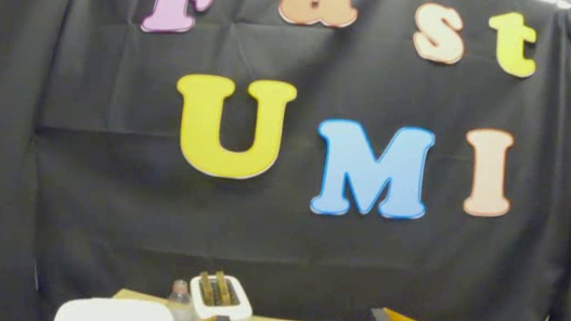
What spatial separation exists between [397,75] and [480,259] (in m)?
0.792

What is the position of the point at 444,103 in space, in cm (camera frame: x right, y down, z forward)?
(53.4, -22.2, 106.6)

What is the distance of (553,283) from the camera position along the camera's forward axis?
85.5cm

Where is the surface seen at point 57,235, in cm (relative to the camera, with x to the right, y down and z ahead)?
(-84.4, 30.6, 105.1)

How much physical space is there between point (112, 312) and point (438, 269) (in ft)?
3.336

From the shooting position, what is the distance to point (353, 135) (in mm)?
1077

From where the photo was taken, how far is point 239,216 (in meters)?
1.084

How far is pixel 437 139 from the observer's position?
1.063 m

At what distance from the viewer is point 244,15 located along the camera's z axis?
1.104 metres

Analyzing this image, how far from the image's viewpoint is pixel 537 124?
102.3cm

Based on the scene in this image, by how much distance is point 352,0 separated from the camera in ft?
3.561

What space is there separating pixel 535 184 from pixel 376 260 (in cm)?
67.2

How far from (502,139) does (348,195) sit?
0.590 meters

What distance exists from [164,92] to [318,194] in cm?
64.1

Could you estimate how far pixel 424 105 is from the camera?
3.507ft

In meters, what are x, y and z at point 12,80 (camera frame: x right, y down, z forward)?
(-0.953, -0.321, 0.897)

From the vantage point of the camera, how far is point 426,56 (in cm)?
107.0

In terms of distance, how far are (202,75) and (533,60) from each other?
1232mm
